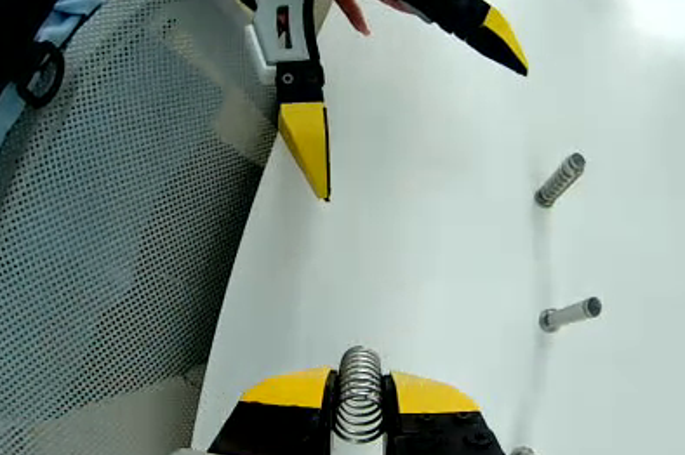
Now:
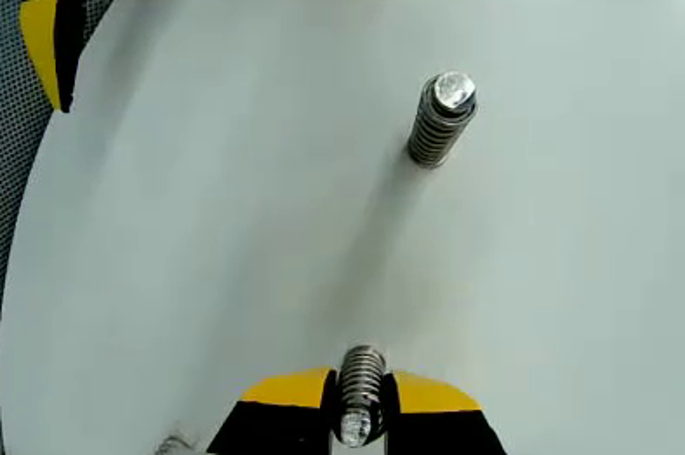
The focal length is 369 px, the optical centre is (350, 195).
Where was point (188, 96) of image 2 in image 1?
[394, 188]
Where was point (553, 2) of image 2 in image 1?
[569, 102]
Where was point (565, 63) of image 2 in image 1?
[585, 136]
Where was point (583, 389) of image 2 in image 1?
[653, 302]
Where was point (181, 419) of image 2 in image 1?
hidden
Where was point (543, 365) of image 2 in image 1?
[629, 293]
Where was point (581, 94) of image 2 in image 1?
[598, 151]
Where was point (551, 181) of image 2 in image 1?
[599, 199]
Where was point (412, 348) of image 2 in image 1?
[568, 301]
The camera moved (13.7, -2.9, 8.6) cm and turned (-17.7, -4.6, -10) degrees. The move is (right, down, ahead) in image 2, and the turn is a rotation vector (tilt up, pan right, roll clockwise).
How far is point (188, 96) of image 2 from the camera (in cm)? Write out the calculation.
Same point in image 1: (394, 188)
Lens distortion: too large to triangulate
Estimated depth ≈ 16.1 cm
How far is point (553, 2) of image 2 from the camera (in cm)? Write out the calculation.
Same point in image 1: (569, 102)
Lens distortion: too large to triangulate
Estimated depth ≈ 15.6 cm
